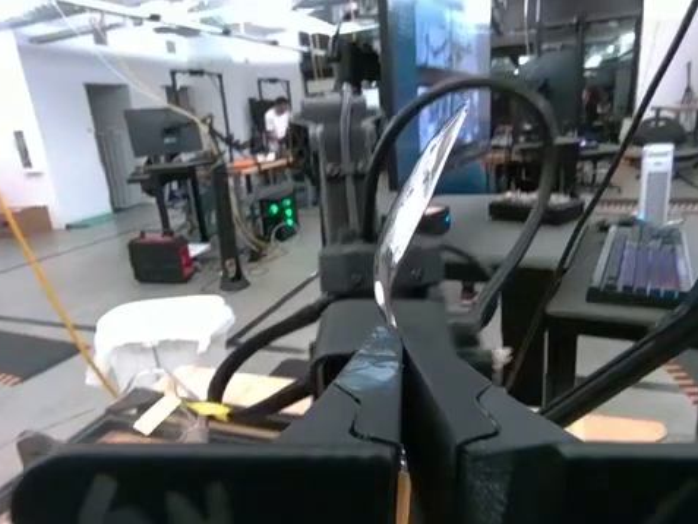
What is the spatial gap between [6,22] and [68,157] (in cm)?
146.6

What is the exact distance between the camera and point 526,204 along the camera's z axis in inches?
39.88

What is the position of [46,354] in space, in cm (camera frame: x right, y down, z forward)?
(-186.4, 57.2, 291.0)

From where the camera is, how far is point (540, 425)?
0.061 m

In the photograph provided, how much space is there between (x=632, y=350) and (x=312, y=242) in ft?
14.278

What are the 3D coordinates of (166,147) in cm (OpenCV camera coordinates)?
(-155.7, -97.8, 405.2)

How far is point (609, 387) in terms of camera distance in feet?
1.439

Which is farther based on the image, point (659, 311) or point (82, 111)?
point (82, 111)

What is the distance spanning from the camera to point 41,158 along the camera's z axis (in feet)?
17.435

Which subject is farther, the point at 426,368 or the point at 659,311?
the point at 659,311

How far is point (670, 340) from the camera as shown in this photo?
402 millimetres

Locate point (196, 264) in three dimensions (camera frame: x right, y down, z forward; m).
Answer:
(-1.351, 0.019, 4.225)

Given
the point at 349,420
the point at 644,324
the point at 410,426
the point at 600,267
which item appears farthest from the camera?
the point at 600,267

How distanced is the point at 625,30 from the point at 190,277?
4.144 metres

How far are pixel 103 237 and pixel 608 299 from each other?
5.535 m

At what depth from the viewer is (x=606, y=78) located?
392.3 centimetres

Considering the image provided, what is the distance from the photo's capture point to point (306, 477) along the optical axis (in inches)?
1.40

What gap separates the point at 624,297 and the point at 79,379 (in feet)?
8.922

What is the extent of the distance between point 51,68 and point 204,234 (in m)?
3.018

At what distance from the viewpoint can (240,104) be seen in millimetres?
5423

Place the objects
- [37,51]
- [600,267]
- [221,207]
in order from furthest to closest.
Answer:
[37,51], [221,207], [600,267]

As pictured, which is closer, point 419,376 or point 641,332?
point 419,376

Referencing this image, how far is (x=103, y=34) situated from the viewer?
5255mm
